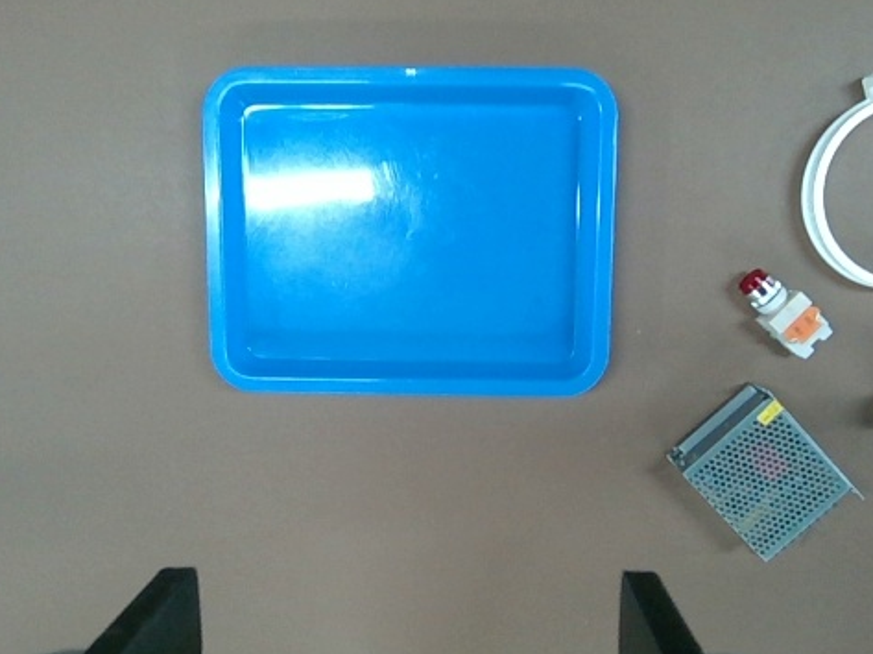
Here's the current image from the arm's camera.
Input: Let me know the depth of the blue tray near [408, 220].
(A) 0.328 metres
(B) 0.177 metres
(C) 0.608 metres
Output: (C)
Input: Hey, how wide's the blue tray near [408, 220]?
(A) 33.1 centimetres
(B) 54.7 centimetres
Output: (A)
